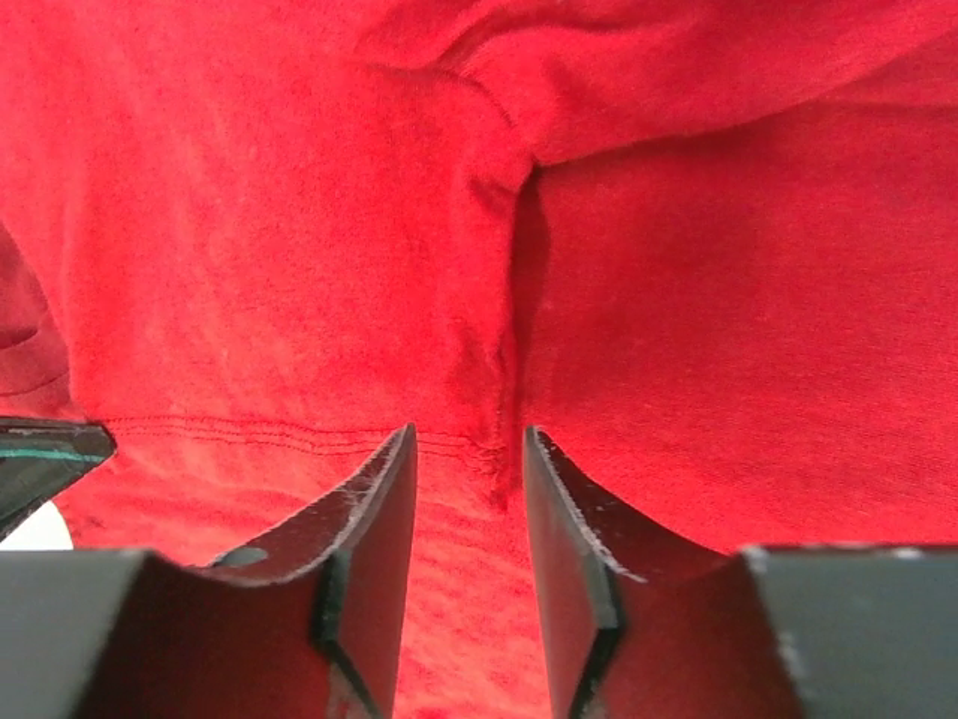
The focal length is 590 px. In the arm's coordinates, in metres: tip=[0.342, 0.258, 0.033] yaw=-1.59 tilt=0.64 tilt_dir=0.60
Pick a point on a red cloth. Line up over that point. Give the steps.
Red cloth: at (650, 231)
Where the gripper would land: (489, 419)
Offset right in the image ≈ 0.038 m
Offset up in the image ≈ 0.053 m
Image right, in the arm's axes = (cos(yaw), sin(yaw)) = (cos(-1.59), sin(-1.59)) = (-0.019, -1.000)
Image up, in the arm's axes = (-sin(yaw), cos(yaw)) = (1.000, -0.019)
Move = offset right × image right + offset up × image up = 0.038 × (-0.019, -1.000) + 0.053 × (1.000, -0.019) = (0.052, -0.039) m
New position = tip + move = (0.342, 0.258) + (0.052, -0.039) = (0.394, 0.219) m
Distance to move = √(0.052² + (-0.039)²) = 0.065 m
Lined up to begin with (within 0.02 m)? 0.065 ≥ 0.02, so no
